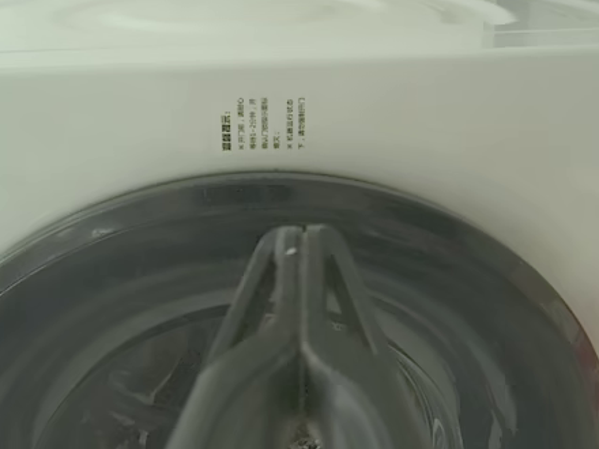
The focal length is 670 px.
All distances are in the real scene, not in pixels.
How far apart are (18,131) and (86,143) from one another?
1.38 inches

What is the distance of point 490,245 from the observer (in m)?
0.402

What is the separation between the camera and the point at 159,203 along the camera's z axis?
1.217ft

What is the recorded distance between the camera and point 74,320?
1.334ft

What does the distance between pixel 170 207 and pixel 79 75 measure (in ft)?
0.275

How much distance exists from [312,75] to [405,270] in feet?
0.420

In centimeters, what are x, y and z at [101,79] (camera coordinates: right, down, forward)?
(-10.5, -7.7, 36.4)

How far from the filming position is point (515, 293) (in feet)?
1.362

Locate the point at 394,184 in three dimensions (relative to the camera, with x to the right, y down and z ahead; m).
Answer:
(0.056, -0.024, 0.398)

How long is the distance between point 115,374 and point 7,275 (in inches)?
4.10

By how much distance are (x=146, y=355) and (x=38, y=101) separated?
0.179m

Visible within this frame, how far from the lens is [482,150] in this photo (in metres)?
0.399

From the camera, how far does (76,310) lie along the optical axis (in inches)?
15.87

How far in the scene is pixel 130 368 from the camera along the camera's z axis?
45.1 centimetres

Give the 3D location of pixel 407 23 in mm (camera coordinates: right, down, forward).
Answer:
(79, -146, 489)

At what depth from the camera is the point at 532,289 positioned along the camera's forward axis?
1.371 ft

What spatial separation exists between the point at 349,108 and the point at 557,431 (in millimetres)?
265

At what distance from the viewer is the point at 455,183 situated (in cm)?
40.2
